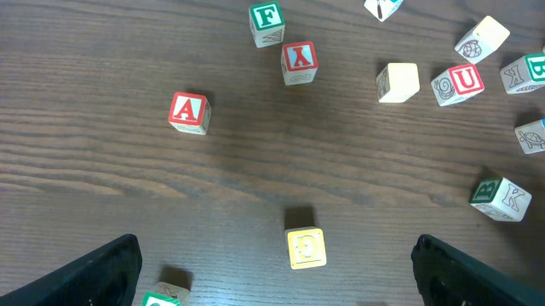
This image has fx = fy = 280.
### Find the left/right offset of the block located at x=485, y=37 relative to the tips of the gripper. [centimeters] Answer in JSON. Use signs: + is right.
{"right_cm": 21.7}

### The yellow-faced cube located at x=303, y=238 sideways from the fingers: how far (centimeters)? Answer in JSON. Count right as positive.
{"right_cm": 2.5}

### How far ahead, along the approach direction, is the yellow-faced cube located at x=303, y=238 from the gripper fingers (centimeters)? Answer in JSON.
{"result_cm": 10.7}

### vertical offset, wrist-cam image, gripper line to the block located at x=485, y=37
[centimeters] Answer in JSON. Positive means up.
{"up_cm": 5.5}

